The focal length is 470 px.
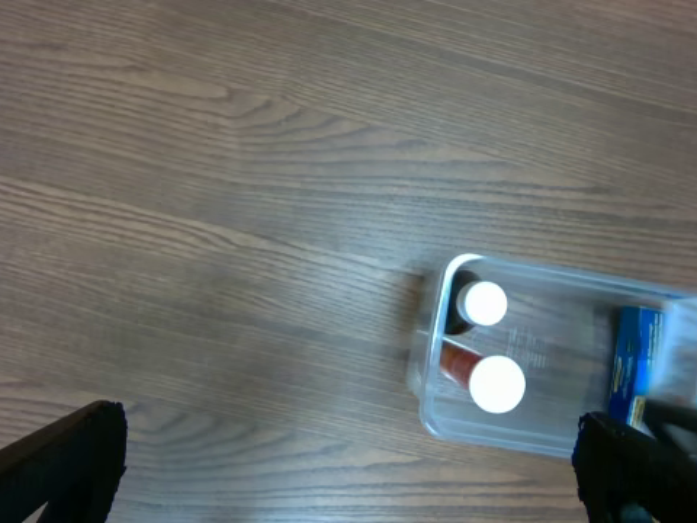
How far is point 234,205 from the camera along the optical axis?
41.4 cm

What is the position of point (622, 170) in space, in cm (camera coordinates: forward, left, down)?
(46.0, -26.9, -8.9)

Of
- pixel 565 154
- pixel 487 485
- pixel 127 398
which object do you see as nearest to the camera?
pixel 127 398

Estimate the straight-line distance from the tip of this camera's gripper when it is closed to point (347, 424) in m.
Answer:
0.336

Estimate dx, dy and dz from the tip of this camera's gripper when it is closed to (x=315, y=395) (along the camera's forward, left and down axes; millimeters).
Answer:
(316, 28, 83)

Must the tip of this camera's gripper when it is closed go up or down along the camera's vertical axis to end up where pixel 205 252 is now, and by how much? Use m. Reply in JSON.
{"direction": "up", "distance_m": 0.042}

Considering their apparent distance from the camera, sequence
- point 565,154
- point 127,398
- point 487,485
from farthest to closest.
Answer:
point 565,154
point 487,485
point 127,398

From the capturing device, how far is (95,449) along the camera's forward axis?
0.276 feet

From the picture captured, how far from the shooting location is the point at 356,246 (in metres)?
0.424

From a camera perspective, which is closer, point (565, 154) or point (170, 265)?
point (170, 265)

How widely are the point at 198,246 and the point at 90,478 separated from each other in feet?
1.114

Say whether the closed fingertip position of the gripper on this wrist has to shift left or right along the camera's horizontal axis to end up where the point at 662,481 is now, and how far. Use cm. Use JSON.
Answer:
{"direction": "right", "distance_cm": 4.8}

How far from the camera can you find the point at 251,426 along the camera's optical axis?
404mm

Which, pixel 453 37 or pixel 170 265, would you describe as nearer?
pixel 170 265

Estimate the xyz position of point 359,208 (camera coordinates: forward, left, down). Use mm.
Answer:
(427, -10, -48)

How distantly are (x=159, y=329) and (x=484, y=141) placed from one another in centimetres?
33.9

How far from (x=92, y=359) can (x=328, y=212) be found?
0.235m

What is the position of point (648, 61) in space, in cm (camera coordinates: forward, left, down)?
(47.2, -30.3, -20.2)

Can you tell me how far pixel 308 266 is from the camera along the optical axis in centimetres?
41.8

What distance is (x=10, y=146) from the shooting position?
0.395 m

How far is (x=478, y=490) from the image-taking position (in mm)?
423

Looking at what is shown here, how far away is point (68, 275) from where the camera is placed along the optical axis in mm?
394

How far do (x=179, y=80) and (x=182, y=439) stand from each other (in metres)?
0.311

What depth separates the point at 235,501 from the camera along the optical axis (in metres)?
0.398

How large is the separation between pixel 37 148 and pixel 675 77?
1.998ft

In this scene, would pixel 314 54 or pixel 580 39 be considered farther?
pixel 580 39

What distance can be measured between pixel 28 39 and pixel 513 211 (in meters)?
0.456
